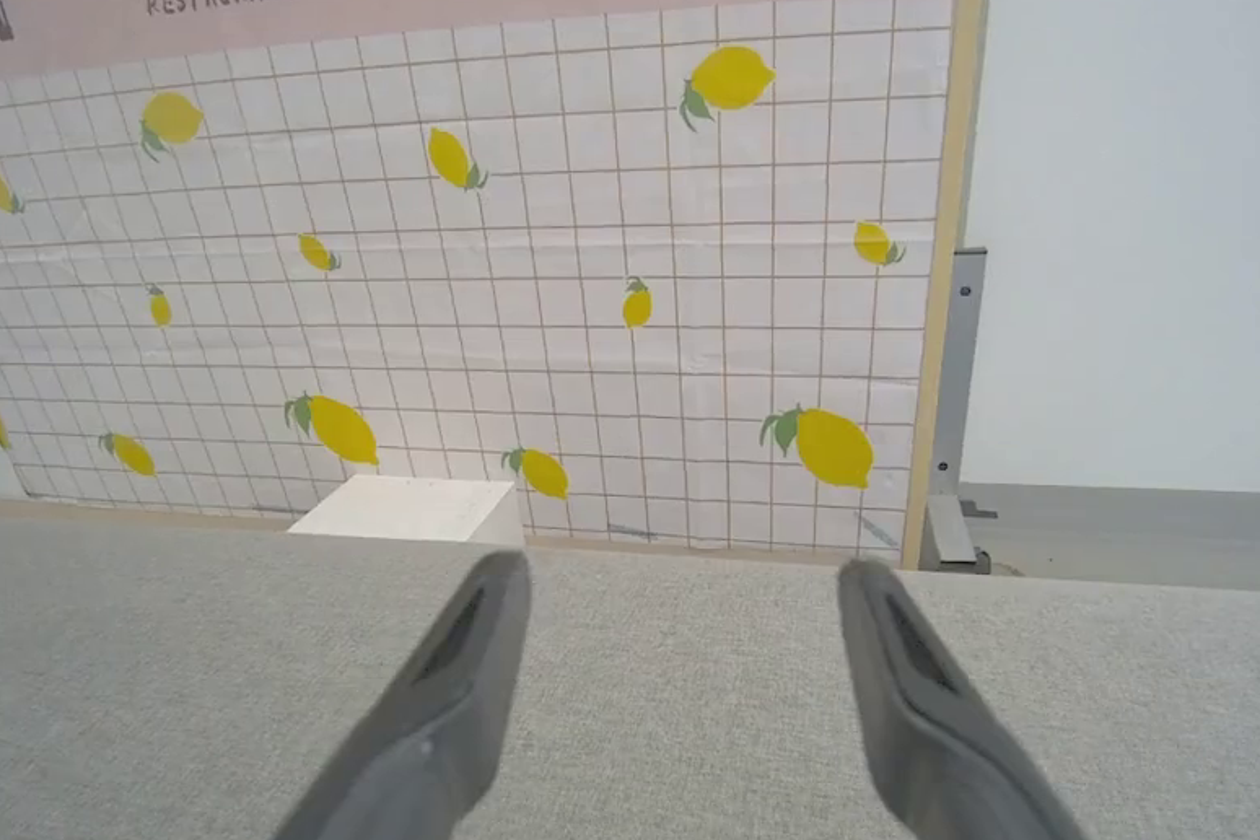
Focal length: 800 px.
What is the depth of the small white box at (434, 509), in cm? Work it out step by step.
True size ≈ 24.1 cm
Opposite edges: (319, 503), (518, 515)
Apparent size = √((518 - 319)² + (515 - 503)²) = 199 px
Distance = focal length · true size / apparent size = 800 · 24.1 / 199 = 96.9 cm
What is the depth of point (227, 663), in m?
0.33
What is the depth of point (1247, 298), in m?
0.86
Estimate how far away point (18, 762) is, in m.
0.28
